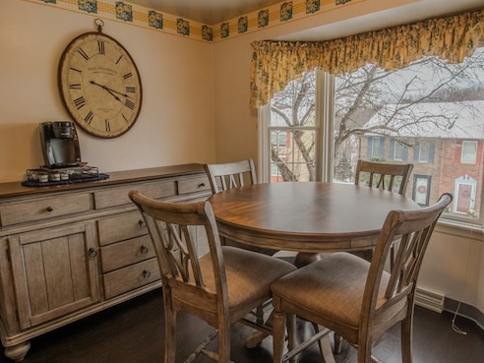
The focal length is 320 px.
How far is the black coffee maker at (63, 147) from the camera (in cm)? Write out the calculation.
Endpoints: (60, 120), (60, 167)
Physical size: about 31.8 cm
Apparent size = 167 - 120 = 47 px
Distance = focal length * physical size / apparent size = 320 * 31.8 / 47 = 216.5 cm
